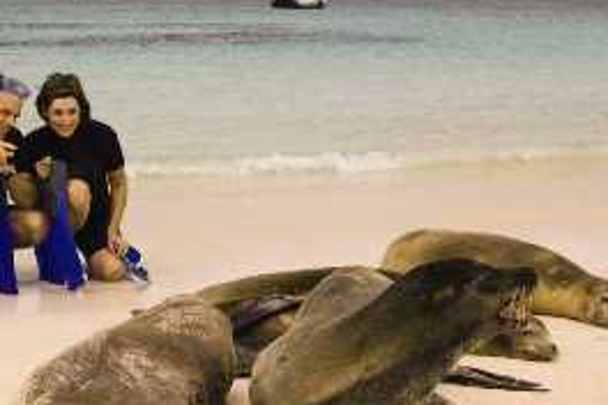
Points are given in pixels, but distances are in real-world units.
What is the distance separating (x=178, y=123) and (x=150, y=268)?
8.10 metres

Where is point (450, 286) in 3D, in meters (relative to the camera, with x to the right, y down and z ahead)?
(0.44, 0.25, 3.38)

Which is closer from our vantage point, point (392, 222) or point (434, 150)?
point (392, 222)

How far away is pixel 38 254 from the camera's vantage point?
21.4ft

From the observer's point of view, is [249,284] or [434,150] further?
[434,150]

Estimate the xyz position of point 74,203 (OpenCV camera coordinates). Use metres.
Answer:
(-1.34, 0.01, 6.55)

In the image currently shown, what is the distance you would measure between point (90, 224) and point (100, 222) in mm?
56

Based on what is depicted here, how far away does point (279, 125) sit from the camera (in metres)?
14.8

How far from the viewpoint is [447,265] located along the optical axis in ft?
11.2

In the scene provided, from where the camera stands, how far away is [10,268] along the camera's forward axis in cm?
622

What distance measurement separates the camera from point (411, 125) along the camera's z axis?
14.8 m

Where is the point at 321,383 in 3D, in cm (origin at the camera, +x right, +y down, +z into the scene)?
(5, 56, 347)

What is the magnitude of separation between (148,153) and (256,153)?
120 centimetres

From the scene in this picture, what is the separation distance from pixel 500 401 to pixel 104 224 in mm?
3323

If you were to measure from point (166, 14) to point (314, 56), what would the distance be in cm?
3272

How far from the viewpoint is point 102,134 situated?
6.69 m

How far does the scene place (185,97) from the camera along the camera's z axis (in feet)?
58.5

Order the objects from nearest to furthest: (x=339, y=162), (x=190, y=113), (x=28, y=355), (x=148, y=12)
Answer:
(x=28, y=355), (x=339, y=162), (x=190, y=113), (x=148, y=12)

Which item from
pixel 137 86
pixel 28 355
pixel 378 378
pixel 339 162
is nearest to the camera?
pixel 378 378

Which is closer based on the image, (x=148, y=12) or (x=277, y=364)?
(x=277, y=364)

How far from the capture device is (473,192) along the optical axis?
9.90 meters

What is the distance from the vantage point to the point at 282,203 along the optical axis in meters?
9.16

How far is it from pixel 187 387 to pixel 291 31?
39776 millimetres
